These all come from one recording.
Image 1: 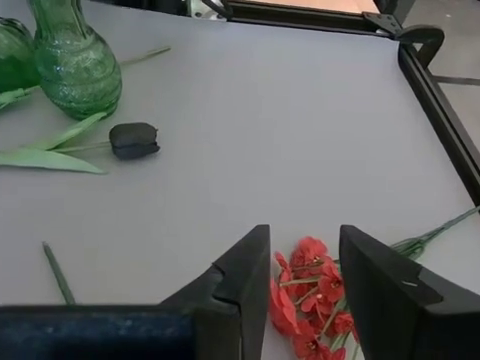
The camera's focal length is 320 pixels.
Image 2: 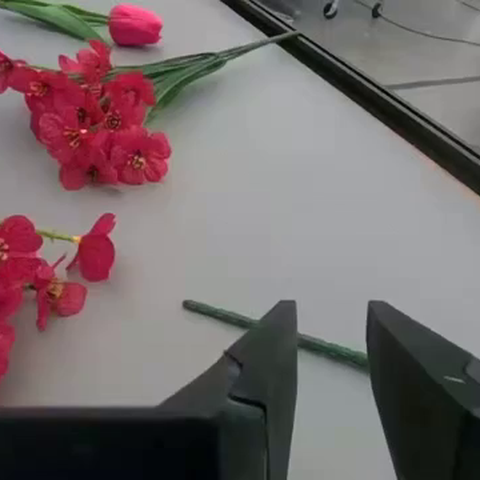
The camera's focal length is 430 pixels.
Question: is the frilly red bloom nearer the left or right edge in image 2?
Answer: left

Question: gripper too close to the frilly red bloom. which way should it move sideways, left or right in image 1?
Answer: left

